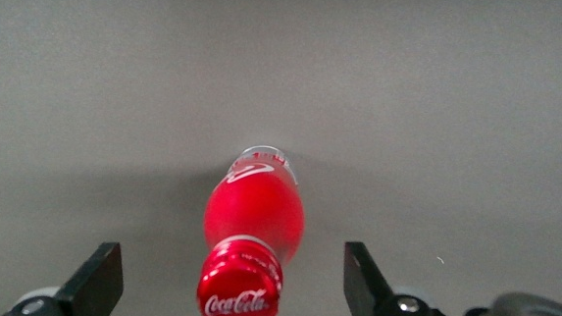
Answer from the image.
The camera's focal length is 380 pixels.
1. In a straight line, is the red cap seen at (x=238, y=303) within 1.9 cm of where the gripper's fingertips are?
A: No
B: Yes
A
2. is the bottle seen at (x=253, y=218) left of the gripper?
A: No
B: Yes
A
